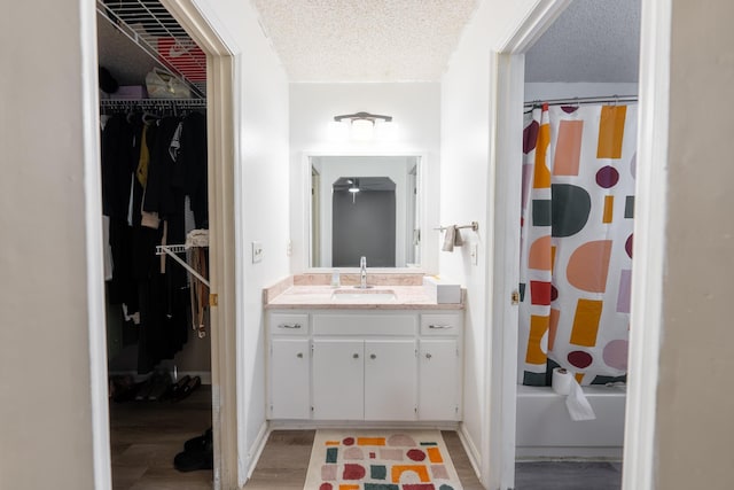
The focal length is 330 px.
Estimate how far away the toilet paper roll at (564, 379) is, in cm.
183.0
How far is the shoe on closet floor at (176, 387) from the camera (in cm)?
238.1
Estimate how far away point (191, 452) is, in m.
1.755
